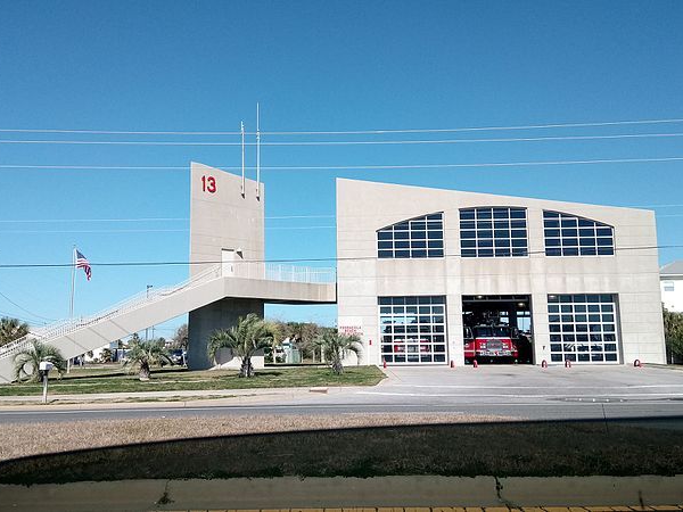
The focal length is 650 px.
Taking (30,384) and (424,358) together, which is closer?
(30,384)

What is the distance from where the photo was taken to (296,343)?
254 feet

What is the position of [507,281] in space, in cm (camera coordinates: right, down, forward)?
(1067, 165, 4200)

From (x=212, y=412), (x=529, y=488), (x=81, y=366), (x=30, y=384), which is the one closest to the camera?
(x=529, y=488)

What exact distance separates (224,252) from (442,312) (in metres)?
14.5

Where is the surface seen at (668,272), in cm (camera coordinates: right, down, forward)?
(3774, 191, 7550)

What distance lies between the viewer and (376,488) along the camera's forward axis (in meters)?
7.13

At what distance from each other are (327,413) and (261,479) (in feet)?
25.1

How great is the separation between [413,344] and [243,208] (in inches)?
554

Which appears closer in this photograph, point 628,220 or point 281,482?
point 281,482

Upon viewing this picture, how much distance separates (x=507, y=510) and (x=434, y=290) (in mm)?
35570

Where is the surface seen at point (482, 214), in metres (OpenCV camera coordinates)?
(9.22, -2.73, 42.72)

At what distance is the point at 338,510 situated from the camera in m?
6.79

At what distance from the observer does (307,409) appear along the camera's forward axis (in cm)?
1697

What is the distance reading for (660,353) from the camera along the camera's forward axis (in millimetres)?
41526

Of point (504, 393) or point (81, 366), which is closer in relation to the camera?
point (504, 393)

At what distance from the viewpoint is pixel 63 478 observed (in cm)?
741

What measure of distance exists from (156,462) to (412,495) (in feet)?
10.9

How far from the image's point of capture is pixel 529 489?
23.5 feet

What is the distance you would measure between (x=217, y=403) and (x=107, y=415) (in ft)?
15.1

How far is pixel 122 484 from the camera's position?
7.15 m

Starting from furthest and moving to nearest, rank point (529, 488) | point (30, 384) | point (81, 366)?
point (81, 366), point (30, 384), point (529, 488)

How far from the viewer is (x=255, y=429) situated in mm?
10935
